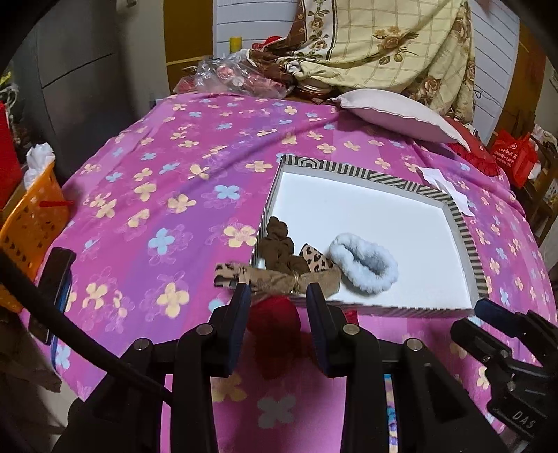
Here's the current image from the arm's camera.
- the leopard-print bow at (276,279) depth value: 18.1 centimetres.
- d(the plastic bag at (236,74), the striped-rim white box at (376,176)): 78.1 centimetres.
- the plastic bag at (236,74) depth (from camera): 71.5 centimetres.
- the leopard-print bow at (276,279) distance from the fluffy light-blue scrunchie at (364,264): 10.8 centimetres.
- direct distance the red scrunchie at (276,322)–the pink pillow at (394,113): 53.8 centimetres.
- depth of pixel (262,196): 32.3 centimetres.
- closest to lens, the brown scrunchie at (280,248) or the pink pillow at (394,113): The brown scrunchie.
